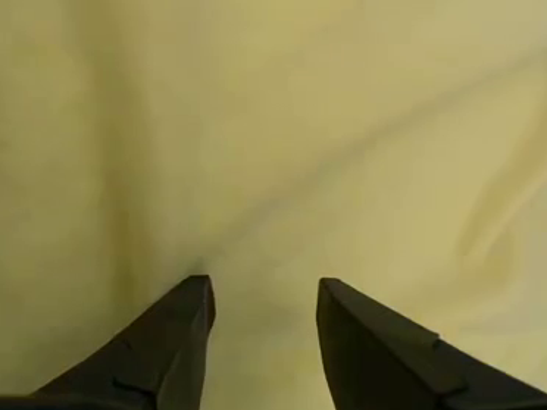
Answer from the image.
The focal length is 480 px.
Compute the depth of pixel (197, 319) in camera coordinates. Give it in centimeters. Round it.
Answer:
8 cm
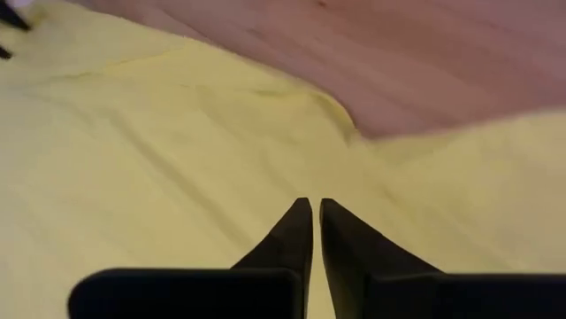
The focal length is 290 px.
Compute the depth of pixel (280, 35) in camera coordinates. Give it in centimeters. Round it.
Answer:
24 cm
